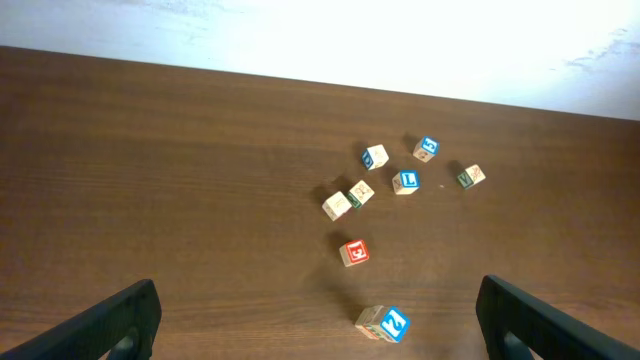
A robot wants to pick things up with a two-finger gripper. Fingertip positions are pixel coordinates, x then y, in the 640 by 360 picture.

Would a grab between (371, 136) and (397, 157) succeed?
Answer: No

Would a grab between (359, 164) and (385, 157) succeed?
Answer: Yes

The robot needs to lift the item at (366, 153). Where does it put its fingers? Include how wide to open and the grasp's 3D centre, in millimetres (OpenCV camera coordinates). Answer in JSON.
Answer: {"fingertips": [[360, 147], [386, 170]], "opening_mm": 60, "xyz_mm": [92, -38, 571]}

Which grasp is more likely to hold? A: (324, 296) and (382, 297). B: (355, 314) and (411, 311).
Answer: B

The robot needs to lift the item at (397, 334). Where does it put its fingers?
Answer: [[366, 345], [401, 302]]

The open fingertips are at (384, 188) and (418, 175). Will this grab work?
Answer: Yes

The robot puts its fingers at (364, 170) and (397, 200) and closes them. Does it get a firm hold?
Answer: No

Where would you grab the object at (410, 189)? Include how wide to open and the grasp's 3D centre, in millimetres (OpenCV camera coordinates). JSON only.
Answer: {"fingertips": [[381, 180], [422, 186]], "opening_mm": 76, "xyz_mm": [141, 5, 564]}

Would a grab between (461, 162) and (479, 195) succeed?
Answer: Yes

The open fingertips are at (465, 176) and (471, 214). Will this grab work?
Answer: No

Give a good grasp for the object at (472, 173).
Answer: [[466, 161], [469, 198]]

